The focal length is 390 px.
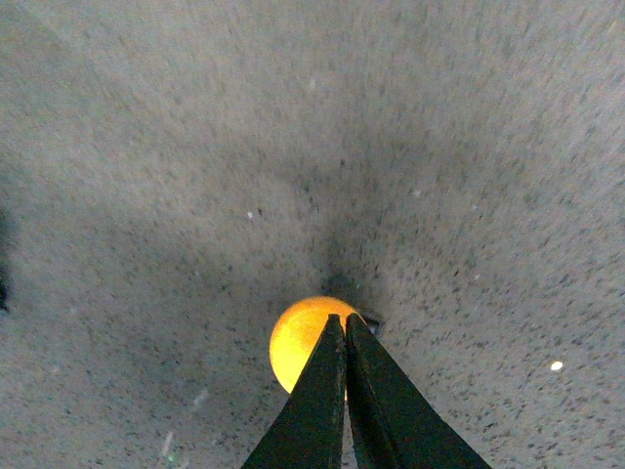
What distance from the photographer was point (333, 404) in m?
0.069

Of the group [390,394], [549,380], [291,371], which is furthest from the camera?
[549,380]

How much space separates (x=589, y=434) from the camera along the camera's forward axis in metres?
0.174

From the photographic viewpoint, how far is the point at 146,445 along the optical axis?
0.223 metres

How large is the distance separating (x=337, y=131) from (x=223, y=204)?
0.082 m

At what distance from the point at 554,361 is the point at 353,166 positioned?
142 millimetres

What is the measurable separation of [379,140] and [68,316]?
8.92 inches

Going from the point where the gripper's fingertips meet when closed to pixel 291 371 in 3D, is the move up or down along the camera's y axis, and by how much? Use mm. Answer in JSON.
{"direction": "down", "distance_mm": 24}

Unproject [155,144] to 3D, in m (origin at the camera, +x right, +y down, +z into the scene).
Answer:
(-0.105, -0.064, 0.260)

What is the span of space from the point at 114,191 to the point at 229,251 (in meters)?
0.096

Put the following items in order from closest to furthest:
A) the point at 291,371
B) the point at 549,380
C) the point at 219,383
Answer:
1. the point at 291,371
2. the point at 549,380
3. the point at 219,383

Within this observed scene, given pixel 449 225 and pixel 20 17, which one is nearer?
pixel 449 225

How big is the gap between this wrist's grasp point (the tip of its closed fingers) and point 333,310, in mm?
38

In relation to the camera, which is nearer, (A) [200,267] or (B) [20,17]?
(A) [200,267]

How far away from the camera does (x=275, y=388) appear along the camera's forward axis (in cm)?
21.1

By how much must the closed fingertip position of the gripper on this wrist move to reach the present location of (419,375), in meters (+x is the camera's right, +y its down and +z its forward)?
(0.046, 0.046, 0.095)

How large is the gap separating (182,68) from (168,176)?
78 mm

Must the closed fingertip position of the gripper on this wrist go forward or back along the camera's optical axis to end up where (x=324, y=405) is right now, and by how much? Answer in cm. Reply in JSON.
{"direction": "back", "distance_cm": 3.2}

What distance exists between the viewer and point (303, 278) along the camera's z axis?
0.219m

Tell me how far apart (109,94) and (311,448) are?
296mm

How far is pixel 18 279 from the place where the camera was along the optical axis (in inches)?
10.48

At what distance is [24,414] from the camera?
248 mm

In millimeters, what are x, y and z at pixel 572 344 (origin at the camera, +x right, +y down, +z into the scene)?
(123, 50, 183)

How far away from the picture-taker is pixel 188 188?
24.8 centimetres

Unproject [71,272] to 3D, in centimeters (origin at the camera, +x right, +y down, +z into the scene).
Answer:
(-16.0, 2.2, 25.7)

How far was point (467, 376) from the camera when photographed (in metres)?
0.190
